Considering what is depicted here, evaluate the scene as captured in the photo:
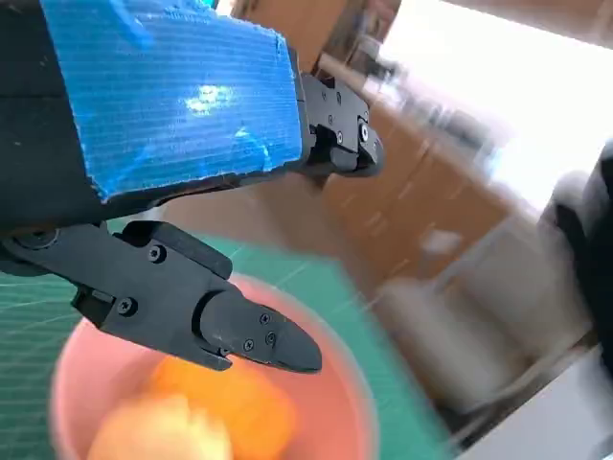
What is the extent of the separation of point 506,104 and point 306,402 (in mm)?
2193

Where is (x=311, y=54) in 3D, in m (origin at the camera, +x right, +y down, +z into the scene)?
(0.053, -1.459, 3.062)

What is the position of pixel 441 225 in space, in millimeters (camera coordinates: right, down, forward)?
(666, -33, 1840)

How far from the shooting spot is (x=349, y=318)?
508 millimetres

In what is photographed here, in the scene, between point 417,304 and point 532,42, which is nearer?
point 417,304

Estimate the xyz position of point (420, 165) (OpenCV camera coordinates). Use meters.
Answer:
(0.617, -0.361, 2.021)

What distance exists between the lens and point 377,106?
7.801ft

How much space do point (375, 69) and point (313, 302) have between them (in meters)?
2.757

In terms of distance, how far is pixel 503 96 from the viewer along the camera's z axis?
2.022 metres

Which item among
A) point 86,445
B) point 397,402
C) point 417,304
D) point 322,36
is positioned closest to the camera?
point 86,445

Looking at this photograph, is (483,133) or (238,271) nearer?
(238,271)

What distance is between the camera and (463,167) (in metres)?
1.809

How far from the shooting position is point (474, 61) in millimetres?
2201

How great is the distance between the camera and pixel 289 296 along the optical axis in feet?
1.595

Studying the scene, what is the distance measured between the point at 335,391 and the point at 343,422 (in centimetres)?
2.3

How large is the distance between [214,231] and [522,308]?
1.233 meters

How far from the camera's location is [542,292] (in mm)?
1231

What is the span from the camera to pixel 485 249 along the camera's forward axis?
1.357m

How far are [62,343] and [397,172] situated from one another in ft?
6.657

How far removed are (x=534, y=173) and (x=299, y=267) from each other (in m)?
1.752

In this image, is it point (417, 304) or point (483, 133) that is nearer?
point (417, 304)

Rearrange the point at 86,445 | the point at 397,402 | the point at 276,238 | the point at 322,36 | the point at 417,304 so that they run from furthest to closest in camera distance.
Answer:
1. the point at 322,36
2. the point at 276,238
3. the point at 417,304
4. the point at 397,402
5. the point at 86,445

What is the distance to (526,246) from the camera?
1.282m
